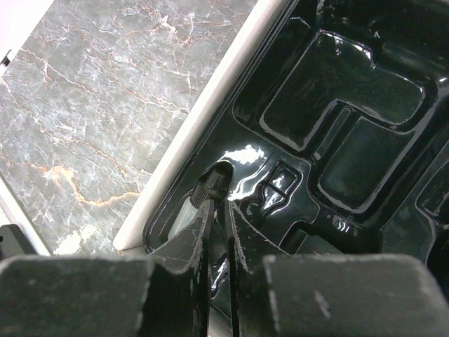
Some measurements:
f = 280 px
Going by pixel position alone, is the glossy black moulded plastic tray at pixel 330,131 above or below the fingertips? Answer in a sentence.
In the photo, the glossy black moulded plastic tray at pixel 330,131 is above the fingertips.

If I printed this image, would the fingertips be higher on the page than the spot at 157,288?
Yes.

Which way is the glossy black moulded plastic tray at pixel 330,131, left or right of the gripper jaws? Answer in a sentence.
Relative to my fingers, the glossy black moulded plastic tray at pixel 330,131 is on my right.

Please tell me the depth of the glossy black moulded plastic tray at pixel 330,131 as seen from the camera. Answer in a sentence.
Measured from the camera, the glossy black moulded plastic tray at pixel 330,131 is 0.173 m away.

